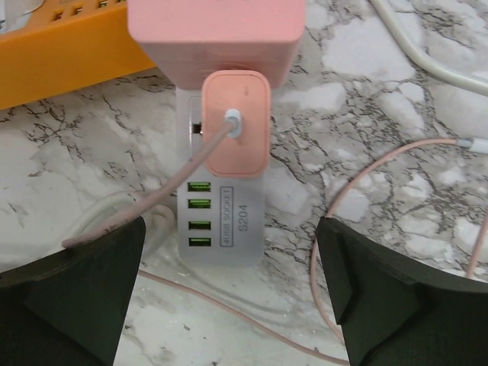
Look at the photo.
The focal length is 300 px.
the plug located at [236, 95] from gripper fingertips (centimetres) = 6.3
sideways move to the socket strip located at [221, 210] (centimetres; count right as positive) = -0.7
